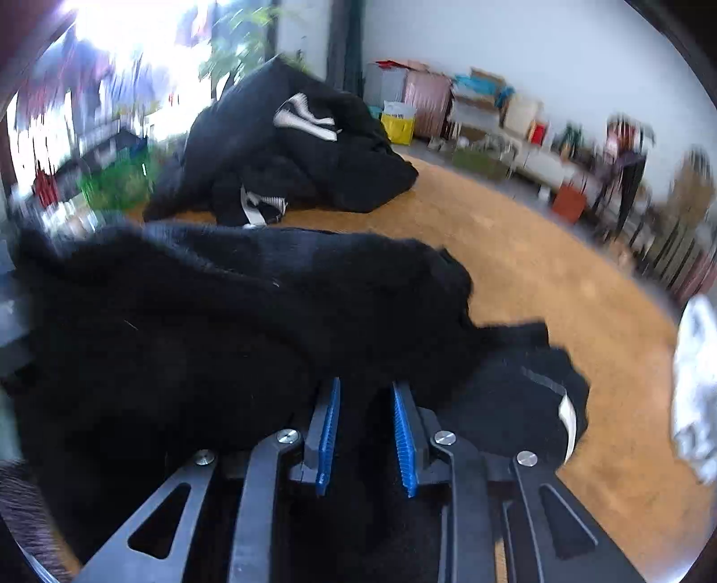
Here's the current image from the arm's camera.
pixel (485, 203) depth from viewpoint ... 0.34m
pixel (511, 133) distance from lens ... 1.48m
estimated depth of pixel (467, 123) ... 1.56m
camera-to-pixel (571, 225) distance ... 1.40m
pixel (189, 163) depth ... 0.22m
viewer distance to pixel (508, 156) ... 1.44m
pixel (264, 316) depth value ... 0.10m
